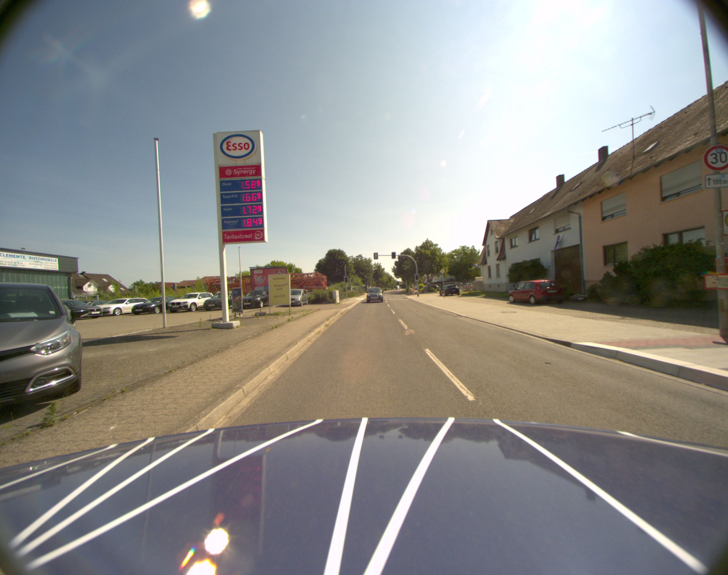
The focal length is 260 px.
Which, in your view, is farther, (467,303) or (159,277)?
(467,303)

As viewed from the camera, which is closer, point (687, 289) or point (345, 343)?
point (345, 343)

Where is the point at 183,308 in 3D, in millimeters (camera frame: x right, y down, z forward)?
(-15172, 1536, 21286)

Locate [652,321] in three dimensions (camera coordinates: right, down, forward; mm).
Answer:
(9752, 1060, 8673)

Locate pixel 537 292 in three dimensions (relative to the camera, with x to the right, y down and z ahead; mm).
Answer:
(10086, 97, 15013)

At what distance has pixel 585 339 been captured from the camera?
6.98m

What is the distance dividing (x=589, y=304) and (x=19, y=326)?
20.0m

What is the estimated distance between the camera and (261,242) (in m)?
9.33

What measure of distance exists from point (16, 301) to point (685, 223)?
21456 mm

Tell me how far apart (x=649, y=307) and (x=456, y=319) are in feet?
26.1

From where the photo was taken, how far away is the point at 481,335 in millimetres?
8431

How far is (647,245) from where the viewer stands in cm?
1340

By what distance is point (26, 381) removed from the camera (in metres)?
2.90

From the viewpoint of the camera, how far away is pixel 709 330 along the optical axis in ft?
22.9

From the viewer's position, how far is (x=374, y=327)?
10.8m

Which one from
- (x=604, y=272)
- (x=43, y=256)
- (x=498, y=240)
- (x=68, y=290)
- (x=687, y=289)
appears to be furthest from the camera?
(x=498, y=240)

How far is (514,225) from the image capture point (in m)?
30.4

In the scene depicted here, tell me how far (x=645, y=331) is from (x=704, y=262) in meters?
5.31

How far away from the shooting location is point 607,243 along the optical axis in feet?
52.2

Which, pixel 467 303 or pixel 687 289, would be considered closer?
pixel 687 289

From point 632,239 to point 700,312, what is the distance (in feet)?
21.2

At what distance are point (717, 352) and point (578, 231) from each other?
16.7 metres

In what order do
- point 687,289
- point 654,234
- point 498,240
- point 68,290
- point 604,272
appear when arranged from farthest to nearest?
1. point 498,240
2. point 68,290
3. point 604,272
4. point 654,234
5. point 687,289
